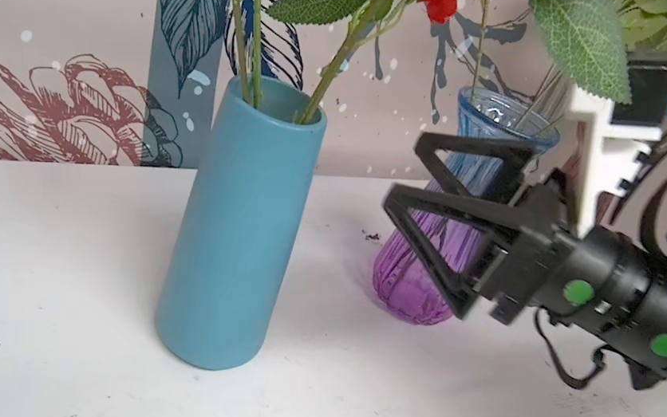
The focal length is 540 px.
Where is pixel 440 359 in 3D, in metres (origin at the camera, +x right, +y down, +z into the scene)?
(0.113, 0.153, 0.571)

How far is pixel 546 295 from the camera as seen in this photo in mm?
335

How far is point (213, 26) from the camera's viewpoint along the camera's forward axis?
0.653m

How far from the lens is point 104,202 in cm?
58.1

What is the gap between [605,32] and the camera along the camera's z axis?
27.8cm

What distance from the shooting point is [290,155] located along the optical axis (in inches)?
14.52

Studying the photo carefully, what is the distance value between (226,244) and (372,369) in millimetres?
215

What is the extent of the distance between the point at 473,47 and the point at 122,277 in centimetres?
60.9

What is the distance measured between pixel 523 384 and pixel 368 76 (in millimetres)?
438

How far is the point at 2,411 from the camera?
1.131ft

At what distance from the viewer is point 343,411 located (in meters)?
0.462

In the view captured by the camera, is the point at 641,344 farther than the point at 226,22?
No

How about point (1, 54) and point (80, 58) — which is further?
point (80, 58)

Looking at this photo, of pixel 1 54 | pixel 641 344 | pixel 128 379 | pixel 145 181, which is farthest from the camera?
pixel 145 181

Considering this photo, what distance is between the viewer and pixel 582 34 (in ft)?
0.914

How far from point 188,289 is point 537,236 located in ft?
0.830

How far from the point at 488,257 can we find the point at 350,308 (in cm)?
29.8

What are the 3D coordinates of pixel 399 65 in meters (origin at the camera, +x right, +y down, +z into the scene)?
(0.088, -0.181, 0.815)

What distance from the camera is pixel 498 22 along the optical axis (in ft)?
2.817

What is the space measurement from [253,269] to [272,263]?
0.052 feet

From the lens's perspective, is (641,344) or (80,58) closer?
(641,344)

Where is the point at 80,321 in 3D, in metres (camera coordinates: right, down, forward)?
(-0.217, 0.091, 0.434)

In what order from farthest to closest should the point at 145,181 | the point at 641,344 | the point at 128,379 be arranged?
the point at 145,181 → the point at 128,379 → the point at 641,344
